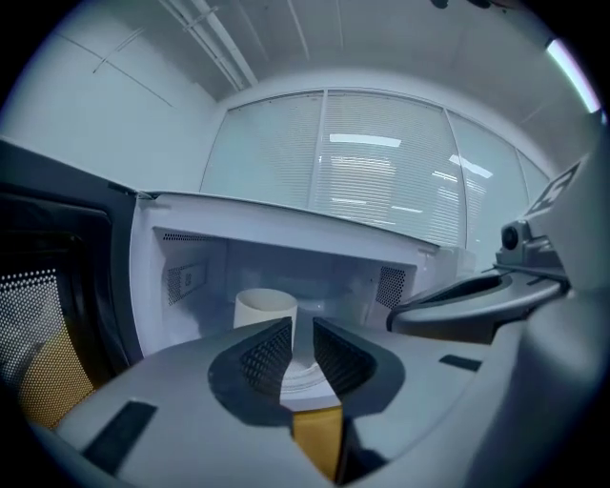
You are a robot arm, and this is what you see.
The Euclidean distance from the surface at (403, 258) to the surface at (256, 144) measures 140.8 centimeters.
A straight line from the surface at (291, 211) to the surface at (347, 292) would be 25.1 centimeters long.
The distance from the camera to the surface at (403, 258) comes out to 14.5 centimeters.
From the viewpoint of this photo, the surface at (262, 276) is 39.1 centimeters away.
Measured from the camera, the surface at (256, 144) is 108.1 centimeters away.
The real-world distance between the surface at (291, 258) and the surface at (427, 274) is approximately 31.6 centimeters.
